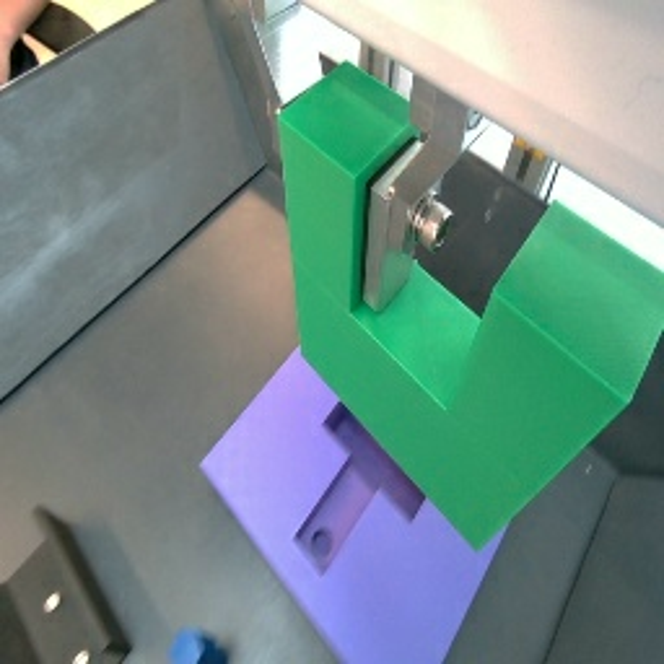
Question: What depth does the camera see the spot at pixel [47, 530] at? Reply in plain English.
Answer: The spot at pixel [47, 530] is at a depth of 351 mm.

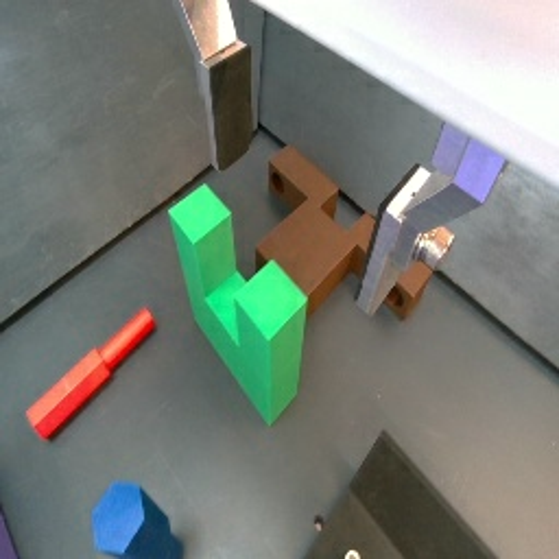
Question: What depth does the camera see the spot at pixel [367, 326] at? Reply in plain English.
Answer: The spot at pixel [367, 326] is at a depth of 302 mm.

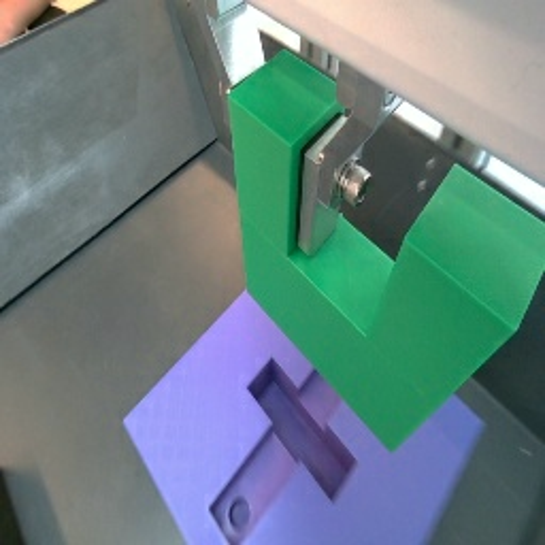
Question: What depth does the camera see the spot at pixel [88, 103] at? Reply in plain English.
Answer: The spot at pixel [88, 103] is at a depth of 469 mm.

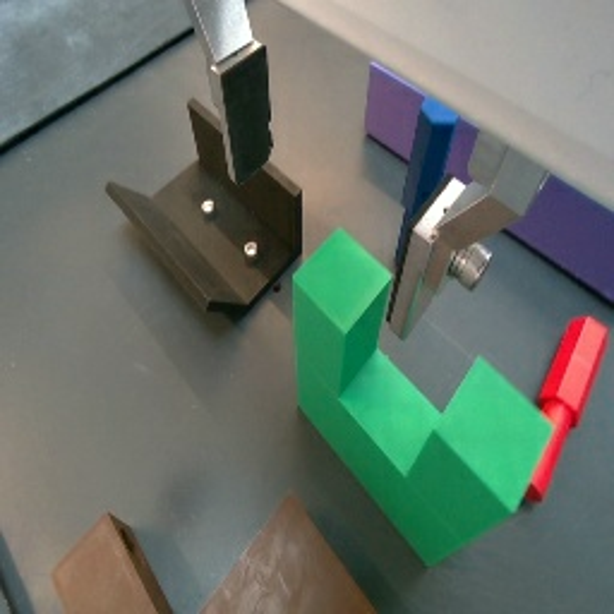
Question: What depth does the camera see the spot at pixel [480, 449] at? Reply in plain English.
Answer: The spot at pixel [480, 449] is at a depth of 124 mm.

